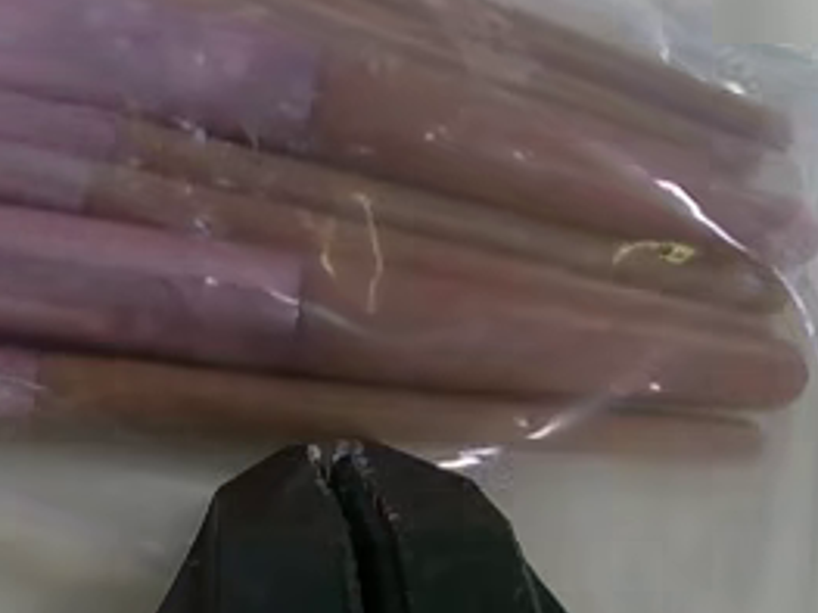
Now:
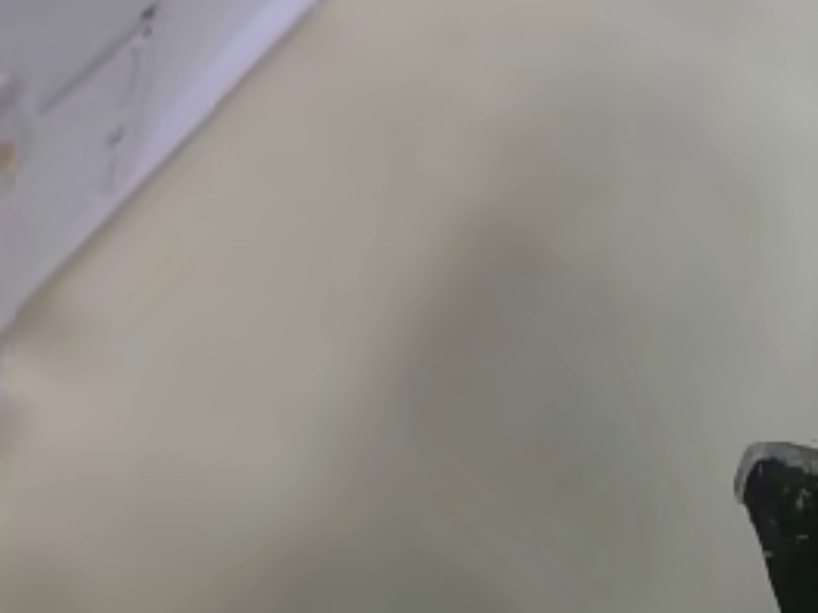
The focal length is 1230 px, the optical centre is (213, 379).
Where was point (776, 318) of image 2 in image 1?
out of view
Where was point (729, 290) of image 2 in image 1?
out of view
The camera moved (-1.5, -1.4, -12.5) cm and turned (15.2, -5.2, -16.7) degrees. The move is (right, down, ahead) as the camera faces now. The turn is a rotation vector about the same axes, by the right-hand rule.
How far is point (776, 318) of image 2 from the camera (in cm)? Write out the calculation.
In image 1: out of view, so can't triangulate
Estimated depth ≈ 29.9 cm
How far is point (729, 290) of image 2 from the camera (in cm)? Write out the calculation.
In image 1: out of view, so can't triangulate
Estimated depth ≈ 30.2 cm
